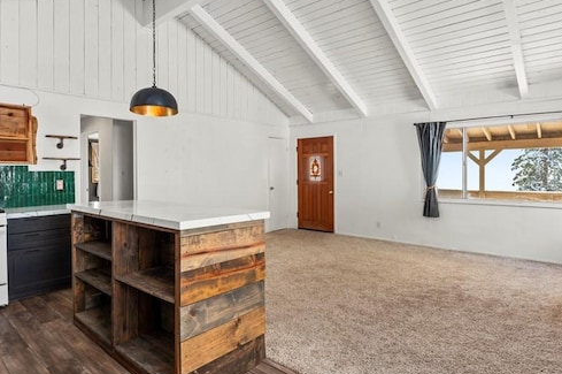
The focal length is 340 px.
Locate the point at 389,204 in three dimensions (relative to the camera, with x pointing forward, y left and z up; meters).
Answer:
(6.52, -1.98, -0.31)

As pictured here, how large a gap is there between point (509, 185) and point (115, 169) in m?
6.51

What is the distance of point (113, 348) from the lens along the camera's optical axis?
2388 millimetres

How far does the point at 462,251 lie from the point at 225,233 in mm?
5016

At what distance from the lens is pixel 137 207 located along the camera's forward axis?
8.41 feet

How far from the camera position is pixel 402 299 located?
3.66 meters

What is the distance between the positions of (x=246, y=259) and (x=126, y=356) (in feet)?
3.38

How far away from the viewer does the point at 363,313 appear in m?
3.28

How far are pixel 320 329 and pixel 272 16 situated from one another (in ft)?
13.8

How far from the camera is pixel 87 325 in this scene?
8.79ft

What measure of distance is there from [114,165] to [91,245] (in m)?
3.53

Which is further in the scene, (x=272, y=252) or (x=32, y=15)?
(x=272, y=252)

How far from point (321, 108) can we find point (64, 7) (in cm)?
474

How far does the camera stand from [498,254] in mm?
5592

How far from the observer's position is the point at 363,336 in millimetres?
2826

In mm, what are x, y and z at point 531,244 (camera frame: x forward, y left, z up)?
(5361, -3671, -835)

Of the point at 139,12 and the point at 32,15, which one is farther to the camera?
the point at 139,12

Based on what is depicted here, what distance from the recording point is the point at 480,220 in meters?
5.73

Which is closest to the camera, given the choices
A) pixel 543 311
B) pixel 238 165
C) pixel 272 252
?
pixel 543 311

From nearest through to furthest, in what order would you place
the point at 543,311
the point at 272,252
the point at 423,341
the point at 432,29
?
the point at 423,341 → the point at 543,311 → the point at 432,29 → the point at 272,252

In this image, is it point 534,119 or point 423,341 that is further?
point 534,119

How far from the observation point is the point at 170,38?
17.7 feet

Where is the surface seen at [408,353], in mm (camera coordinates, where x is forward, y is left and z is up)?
(2584, -907, -1194)
